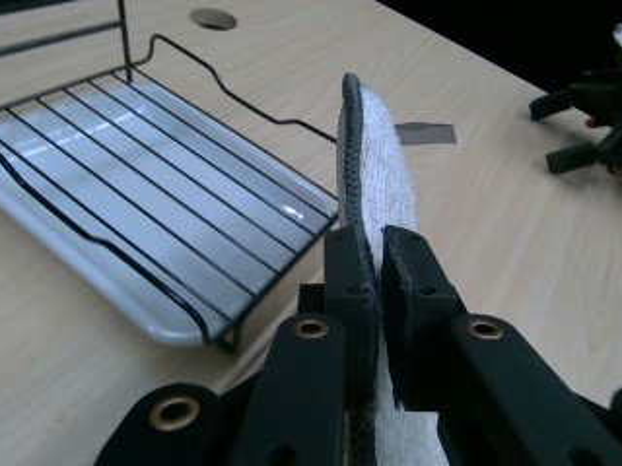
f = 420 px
[request] The white tray near (47, 228) is less than 50 cm from camera, true?
[reply] Yes
[request] I want to know how far the white tray near (47, 228) is from the spot at pixel (45, 369).
[reply] 6.8 cm
[request] Give the depth of the spot at pixel (339, 32) relative to the camera.
[reply] 49.8 cm
